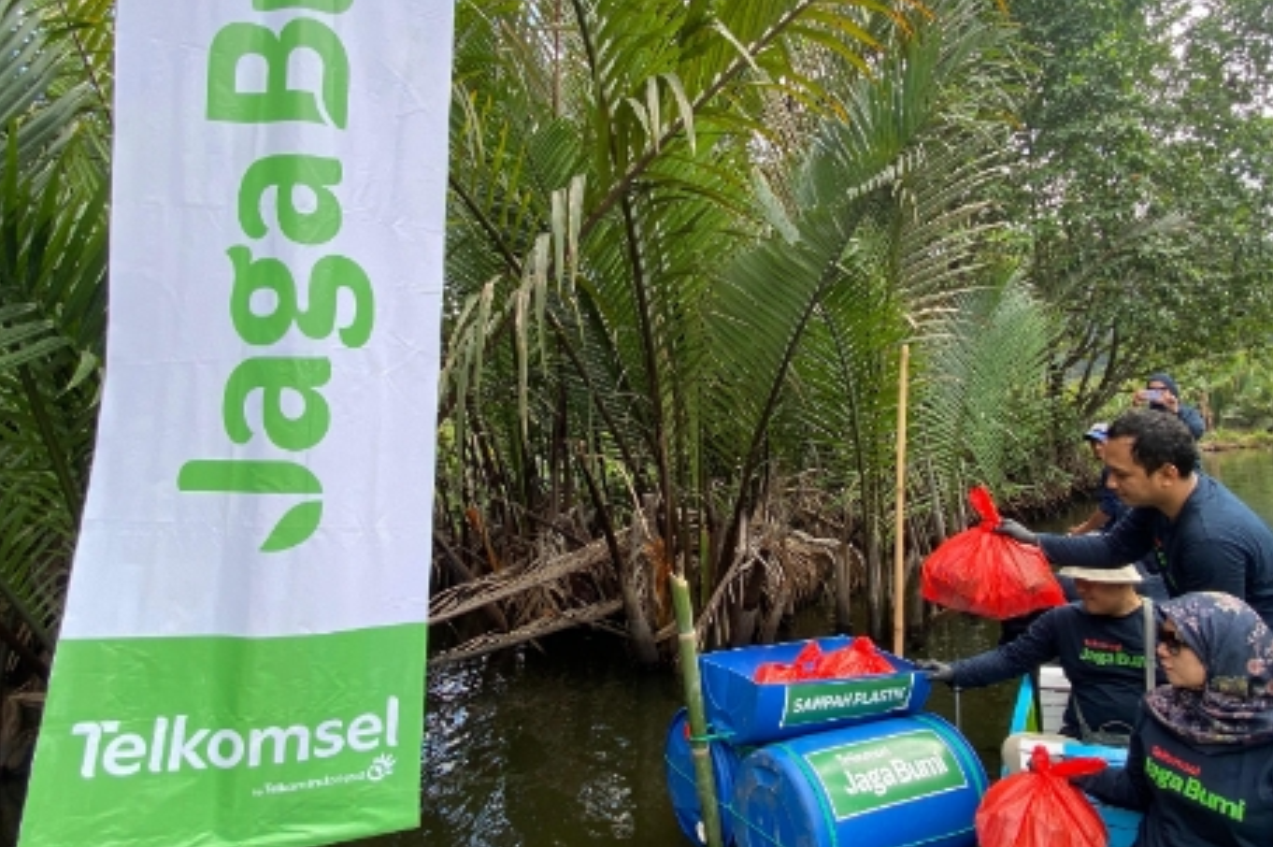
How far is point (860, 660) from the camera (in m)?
3.75
